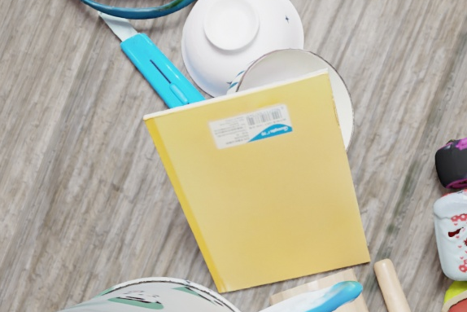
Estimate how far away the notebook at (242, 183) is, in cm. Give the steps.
Edge pixels: (235, 93), (279, 281)
Physical span ~ 16.0 cm
Apparent span = sqrt((279 - 235)**2 + (281 - 93)**2) = 193 px
Focal length ~ 750 px
Depth = focal length * physical span / apparent span = 750 * 16.0 / 193 = 62.2 cm
